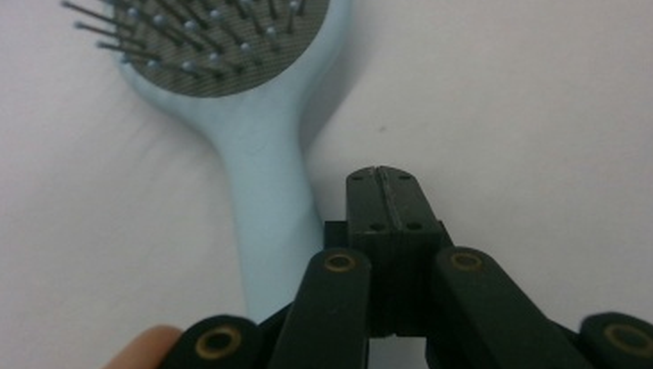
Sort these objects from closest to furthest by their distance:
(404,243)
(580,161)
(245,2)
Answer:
(404,243), (245,2), (580,161)

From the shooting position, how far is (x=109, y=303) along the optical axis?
0.380 ft

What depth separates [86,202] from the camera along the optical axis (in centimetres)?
12.2

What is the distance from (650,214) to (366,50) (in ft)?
0.332

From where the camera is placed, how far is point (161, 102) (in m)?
0.112

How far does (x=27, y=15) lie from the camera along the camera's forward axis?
0.135 metres

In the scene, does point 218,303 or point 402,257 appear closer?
point 402,257

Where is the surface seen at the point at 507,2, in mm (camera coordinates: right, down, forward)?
(62, -62, 127)

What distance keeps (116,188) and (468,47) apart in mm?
121

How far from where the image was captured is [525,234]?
0.113m

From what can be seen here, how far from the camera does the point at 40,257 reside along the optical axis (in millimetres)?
119

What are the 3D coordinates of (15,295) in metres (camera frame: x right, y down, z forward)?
(-0.090, 0.032, 0.118)

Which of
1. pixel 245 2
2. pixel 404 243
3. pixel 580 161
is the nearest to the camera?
pixel 404 243

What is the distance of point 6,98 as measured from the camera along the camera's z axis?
13.0cm

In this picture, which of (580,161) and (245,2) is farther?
(580,161)

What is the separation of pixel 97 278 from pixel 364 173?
0.281ft

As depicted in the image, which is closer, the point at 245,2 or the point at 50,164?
the point at 245,2

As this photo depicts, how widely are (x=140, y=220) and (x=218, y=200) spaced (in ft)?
0.079

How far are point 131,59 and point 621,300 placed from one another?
0.150 m

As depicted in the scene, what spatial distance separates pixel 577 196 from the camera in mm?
114

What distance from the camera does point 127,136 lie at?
125 millimetres

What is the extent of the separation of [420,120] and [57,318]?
0.401ft

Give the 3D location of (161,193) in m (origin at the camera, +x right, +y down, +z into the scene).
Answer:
(-0.050, 0.003, 0.121)
